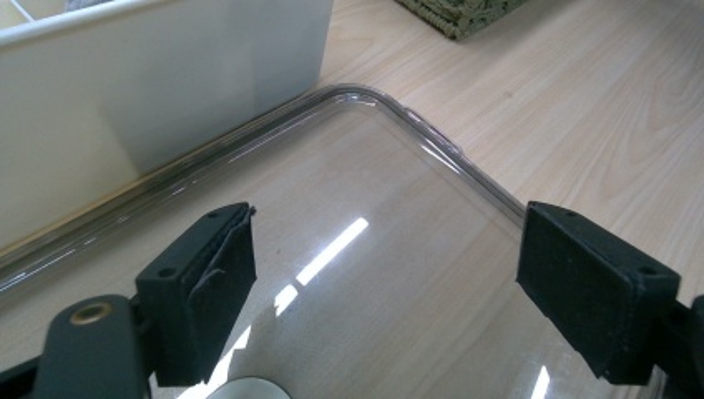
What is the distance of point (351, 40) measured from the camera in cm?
22.8

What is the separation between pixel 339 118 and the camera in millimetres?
189

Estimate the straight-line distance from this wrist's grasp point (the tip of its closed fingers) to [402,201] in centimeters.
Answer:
5.8

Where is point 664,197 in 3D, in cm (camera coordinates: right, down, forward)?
(17.7, -0.1, 20.1)

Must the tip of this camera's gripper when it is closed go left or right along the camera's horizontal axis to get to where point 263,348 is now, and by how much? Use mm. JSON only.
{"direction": "left", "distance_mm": 42}

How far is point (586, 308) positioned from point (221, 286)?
75 mm

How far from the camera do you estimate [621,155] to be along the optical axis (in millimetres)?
213

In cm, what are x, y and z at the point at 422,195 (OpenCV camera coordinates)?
(3.4, -0.2, 17.3)

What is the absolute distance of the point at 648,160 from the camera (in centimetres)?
21.5

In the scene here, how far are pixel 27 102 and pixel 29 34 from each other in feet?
0.063

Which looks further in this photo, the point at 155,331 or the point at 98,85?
the point at 98,85

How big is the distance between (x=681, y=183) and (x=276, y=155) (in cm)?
23.2

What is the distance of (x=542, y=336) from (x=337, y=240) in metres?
0.092

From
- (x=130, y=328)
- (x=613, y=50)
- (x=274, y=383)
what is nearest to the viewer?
(x=130, y=328)

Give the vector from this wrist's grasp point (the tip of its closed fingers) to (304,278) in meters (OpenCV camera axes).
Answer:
(-0.029, 0.025, 0.030)

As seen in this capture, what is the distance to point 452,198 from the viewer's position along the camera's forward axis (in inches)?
6.88

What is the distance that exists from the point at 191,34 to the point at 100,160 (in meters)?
0.055

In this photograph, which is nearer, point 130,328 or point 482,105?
point 130,328

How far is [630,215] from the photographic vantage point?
0.189 metres

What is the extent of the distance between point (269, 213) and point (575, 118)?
0.647 ft

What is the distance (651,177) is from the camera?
20.8cm

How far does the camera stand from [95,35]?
0.095 metres

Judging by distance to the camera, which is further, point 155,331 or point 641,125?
point 641,125

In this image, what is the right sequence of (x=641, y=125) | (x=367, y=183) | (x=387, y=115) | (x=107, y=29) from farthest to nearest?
(x=641, y=125), (x=387, y=115), (x=367, y=183), (x=107, y=29)

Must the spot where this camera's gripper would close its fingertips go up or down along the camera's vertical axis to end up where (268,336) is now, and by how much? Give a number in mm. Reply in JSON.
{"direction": "down", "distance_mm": 43}

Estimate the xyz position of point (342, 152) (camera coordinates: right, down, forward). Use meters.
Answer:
(-0.004, -0.023, 0.179)

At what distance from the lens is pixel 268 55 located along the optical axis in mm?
149
